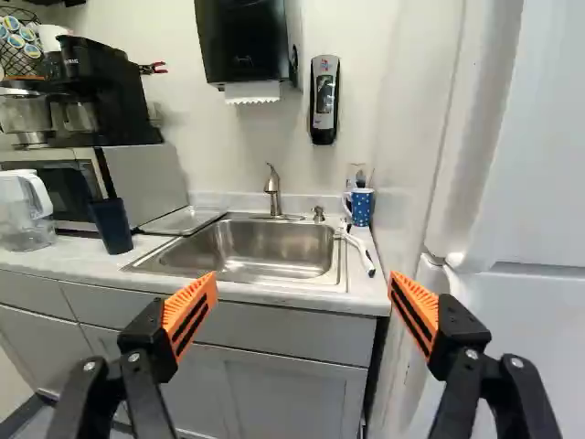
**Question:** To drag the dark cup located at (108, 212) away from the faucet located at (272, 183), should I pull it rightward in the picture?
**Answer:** no

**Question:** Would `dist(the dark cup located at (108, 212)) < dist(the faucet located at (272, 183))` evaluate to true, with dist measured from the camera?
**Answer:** yes

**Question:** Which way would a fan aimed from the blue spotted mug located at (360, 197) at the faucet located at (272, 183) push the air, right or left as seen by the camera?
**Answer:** left

